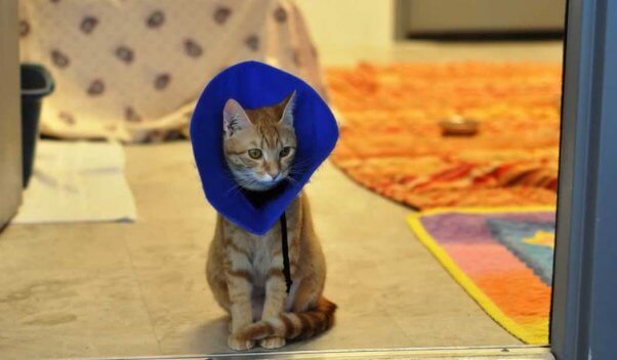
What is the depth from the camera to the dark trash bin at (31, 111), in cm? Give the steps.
Opposite edges: (26, 63), (26, 186)
Actual span across the view ≈ 25.0 cm
Span in the image = 186 − 63 = 123 px
Focal length ≈ 1890 px
Depth = focal length × actual span ÷ span in the image = 1890 × 25.0 ÷ 123 = 384.1 cm
